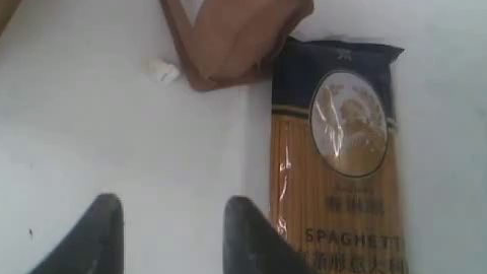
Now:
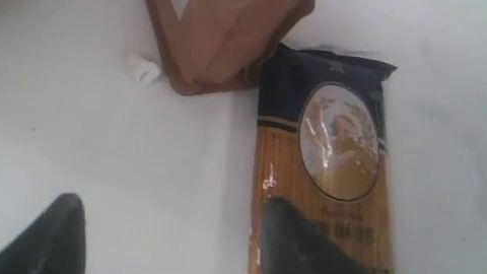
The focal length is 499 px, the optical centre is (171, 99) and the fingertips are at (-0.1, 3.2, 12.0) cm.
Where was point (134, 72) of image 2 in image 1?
[155, 74]
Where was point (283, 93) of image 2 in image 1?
[294, 83]
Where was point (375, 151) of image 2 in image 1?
[384, 130]
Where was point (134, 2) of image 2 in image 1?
[151, 10]
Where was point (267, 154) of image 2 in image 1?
[281, 140]
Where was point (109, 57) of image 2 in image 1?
[131, 63]
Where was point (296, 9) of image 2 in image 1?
[297, 12]
